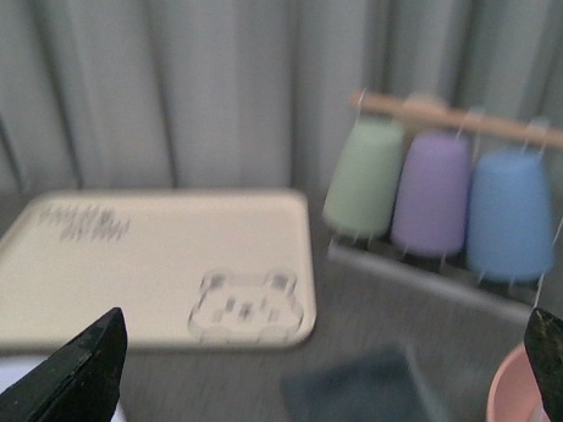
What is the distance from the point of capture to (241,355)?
0.46m

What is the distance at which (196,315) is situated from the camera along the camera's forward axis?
50.0cm

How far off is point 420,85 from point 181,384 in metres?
0.48

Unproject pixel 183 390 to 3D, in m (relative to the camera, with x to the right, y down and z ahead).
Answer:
(-0.086, 0.158, 0.424)

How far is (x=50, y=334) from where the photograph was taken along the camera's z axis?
1.577ft

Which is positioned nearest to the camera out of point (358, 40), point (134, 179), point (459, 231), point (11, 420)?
point (11, 420)

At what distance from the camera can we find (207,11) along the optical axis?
0.58 metres

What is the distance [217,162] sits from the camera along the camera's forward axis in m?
0.70

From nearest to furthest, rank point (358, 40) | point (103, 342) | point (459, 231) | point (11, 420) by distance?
point (11, 420)
point (103, 342)
point (459, 231)
point (358, 40)

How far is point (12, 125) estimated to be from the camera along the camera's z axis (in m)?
0.65

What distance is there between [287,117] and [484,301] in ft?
1.14

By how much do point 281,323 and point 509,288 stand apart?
0.25 meters

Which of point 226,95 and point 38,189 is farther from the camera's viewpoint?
point 38,189

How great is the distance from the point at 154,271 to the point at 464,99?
19.13 inches

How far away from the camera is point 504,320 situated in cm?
49.7

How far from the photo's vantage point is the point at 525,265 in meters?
0.45

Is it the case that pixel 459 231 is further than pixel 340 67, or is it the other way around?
pixel 340 67

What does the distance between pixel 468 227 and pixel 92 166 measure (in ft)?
1.71

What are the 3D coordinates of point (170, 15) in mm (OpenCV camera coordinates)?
(-136, -240, 591)

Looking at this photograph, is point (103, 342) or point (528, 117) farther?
point (528, 117)

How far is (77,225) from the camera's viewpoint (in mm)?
645

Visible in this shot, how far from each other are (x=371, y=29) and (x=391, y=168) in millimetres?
216

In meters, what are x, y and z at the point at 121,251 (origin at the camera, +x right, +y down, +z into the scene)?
(-0.197, 0.050, 0.594)
